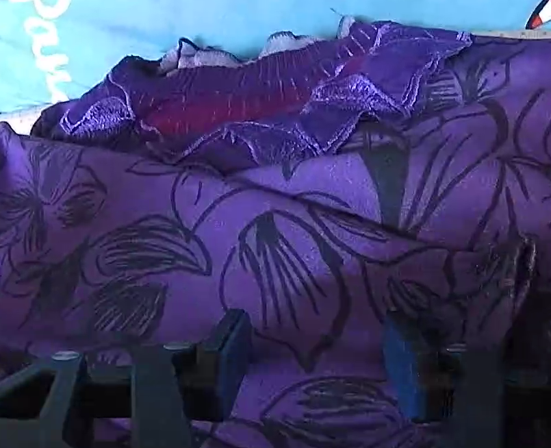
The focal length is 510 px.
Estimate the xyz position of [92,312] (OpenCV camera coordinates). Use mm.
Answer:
(-81, 39, 213)

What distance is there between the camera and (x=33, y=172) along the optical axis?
0.300 m

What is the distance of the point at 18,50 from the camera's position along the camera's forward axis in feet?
1.402

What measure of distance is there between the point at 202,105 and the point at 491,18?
18.2 cm

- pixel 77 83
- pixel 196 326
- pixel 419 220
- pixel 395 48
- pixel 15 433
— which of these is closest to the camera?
pixel 15 433

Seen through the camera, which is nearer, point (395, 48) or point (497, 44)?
point (497, 44)

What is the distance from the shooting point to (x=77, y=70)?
0.414 metres

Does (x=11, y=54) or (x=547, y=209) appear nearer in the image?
(x=547, y=209)

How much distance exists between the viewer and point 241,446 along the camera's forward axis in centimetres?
15.8

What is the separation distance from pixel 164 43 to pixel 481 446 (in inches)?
14.46

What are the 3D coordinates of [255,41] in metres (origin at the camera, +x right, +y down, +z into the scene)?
(-0.015, -0.126, 0.339)

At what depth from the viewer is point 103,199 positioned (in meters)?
0.252

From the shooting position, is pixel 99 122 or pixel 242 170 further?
pixel 99 122

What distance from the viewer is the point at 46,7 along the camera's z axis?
39.2cm

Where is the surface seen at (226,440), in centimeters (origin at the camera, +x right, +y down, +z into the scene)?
(-1.7, 7.3, 16.1)

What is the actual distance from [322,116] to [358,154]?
6.7 cm

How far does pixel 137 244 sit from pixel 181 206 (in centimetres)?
2.7

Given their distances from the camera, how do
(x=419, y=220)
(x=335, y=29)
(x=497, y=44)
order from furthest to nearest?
(x=335, y=29)
(x=497, y=44)
(x=419, y=220)

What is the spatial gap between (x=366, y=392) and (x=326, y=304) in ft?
0.109

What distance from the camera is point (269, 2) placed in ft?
1.057

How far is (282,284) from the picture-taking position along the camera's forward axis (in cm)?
18.2

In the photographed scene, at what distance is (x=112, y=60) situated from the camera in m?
0.393

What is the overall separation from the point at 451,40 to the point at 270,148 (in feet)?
0.373
